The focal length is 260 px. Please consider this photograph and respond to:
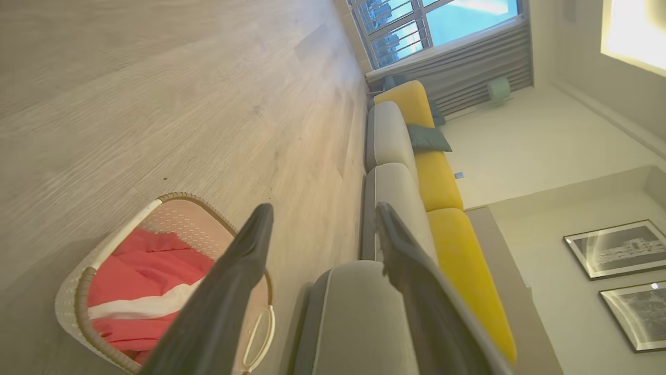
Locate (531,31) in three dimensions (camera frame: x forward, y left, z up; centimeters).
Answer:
(304.0, -252.0, 186.3)

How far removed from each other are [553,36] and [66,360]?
15.212 ft

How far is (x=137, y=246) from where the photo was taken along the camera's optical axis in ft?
1.366

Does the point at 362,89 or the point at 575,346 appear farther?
the point at 362,89

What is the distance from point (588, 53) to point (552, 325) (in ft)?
9.587

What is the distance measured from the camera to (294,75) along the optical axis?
1350mm

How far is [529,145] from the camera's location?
271.2cm

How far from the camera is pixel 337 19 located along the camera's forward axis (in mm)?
3011

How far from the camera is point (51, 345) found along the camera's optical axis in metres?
0.319

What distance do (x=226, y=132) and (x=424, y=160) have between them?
2377 millimetres

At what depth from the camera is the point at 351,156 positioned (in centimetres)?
189.1

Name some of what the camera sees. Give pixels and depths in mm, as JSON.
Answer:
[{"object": "basket", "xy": [78, 299], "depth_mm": 256}]

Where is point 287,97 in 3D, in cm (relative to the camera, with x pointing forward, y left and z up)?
(121.2, 20.1, 39.5)

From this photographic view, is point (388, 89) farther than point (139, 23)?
Yes

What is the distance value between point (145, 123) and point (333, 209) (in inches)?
35.84

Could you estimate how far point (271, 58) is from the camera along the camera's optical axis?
1165mm

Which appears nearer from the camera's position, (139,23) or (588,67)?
(139,23)

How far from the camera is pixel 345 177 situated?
1.620 meters
